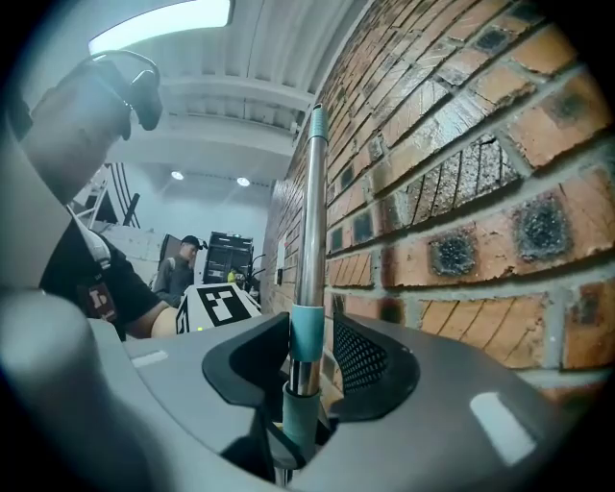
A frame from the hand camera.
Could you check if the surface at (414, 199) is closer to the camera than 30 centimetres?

Yes

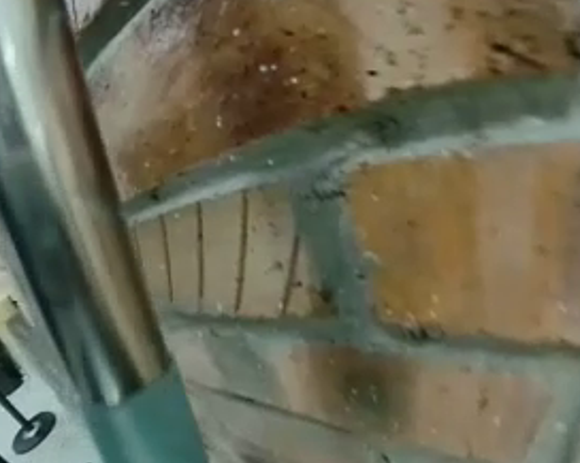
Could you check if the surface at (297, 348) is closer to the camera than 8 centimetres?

No

